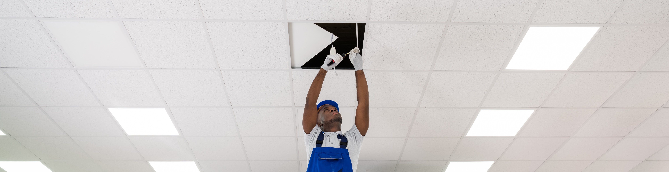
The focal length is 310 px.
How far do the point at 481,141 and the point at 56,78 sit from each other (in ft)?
12.6

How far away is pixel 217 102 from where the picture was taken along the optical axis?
2611 mm

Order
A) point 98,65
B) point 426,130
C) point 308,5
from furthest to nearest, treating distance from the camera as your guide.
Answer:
point 426,130 > point 98,65 > point 308,5

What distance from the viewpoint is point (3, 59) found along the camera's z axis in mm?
2197

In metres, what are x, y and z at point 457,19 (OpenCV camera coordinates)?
(0.79, -0.43, 1.97)

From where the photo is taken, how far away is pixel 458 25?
2010 millimetres

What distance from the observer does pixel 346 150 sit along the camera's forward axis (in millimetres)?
1793

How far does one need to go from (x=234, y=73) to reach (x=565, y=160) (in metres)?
3.78

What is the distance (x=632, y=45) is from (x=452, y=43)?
1.30 m

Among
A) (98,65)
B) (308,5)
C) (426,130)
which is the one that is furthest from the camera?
(426,130)

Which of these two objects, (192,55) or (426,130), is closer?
(192,55)

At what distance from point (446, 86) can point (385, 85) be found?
1.62ft

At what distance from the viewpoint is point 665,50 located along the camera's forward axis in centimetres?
223

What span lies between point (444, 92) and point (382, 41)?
2.72 feet

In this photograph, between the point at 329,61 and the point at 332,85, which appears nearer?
the point at 329,61

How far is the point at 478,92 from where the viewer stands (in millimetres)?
2566

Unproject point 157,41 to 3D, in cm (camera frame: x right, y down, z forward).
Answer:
(-119, -30, 206)

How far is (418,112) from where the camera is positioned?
2.79 metres

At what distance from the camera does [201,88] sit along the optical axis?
8.10 feet

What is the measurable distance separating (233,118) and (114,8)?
50.6 inches

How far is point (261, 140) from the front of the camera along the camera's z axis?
3131 millimetres

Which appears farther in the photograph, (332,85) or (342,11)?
(332,85)

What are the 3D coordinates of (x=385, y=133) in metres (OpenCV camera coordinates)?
(0.51, 0.48, 3.08)
